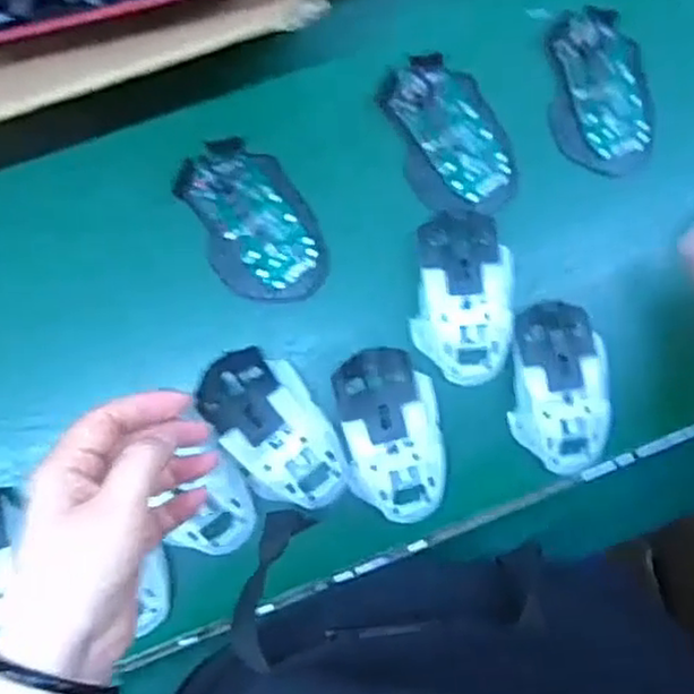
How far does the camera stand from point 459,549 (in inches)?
21.55

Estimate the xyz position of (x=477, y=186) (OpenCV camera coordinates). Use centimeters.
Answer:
(9.2, -11.2, 54.6)

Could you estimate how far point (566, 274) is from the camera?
1.798ft

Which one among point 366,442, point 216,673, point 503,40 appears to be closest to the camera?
point 216,673

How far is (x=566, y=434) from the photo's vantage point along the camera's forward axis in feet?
1.71

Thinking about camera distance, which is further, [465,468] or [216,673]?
[465,468]

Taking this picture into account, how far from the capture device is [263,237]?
541mm

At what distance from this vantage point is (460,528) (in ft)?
1.78

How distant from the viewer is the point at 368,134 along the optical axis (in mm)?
608

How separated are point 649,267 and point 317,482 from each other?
0.930ft

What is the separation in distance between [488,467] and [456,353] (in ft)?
0.28

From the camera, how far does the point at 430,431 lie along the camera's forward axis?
52.2cm

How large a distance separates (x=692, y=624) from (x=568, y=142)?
597mm

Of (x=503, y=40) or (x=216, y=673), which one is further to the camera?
(x=503, y=40)

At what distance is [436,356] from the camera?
0.53 meters

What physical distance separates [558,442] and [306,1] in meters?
0.31

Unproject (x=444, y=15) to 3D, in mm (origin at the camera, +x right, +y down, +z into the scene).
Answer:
(70, -235, 558)

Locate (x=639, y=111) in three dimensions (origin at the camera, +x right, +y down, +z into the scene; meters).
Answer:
(0.209, -0.169, 0.548)

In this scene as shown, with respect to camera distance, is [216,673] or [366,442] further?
[366,442]

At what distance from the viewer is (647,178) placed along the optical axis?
55.7cm

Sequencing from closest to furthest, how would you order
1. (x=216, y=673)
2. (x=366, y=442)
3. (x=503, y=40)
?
(x=216, y=673), (x=366, y=442), (x=503, y=40)

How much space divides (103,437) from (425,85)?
31.1 cm

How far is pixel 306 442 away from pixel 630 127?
31.7 centimetres
